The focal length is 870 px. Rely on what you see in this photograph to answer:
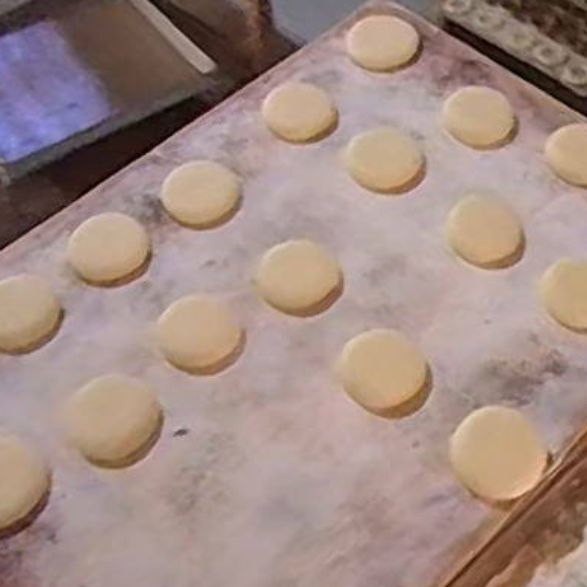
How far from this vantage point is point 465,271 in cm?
68.2

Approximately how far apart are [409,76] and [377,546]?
1.429 ft

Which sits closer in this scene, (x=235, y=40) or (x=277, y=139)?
(x=277, y=139)

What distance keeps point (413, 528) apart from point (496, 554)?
2.69 inches

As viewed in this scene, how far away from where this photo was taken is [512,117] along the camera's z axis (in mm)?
763

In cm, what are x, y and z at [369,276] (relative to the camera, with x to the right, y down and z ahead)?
(6.0, -1.4, 68.5)

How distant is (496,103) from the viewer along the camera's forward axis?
77.4 cm

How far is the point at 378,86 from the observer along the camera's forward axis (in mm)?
795

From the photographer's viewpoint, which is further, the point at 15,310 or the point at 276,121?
the point at 276,121

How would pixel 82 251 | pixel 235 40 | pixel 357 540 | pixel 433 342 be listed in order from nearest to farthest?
1. pixel 357 540
2. pixel 433 342
3. pixel 82 251
4. pixel 235 40

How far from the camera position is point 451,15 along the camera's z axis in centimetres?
202.0

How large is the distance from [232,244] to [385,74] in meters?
0.231

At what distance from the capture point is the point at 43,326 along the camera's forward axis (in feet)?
2.237

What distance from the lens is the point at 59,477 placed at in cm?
61.1

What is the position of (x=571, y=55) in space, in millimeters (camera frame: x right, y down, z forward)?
(609, -522, 1869)

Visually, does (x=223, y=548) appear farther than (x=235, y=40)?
No

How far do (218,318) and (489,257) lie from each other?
21.7 cm

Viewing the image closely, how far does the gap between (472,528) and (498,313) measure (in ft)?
0.544

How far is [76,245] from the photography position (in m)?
0.718

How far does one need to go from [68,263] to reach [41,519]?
0.209m

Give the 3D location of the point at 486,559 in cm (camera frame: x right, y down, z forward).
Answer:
(13.0, 17.9, 59.7)

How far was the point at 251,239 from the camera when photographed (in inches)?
28.02

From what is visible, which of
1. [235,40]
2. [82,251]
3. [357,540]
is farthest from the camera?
[235,40]
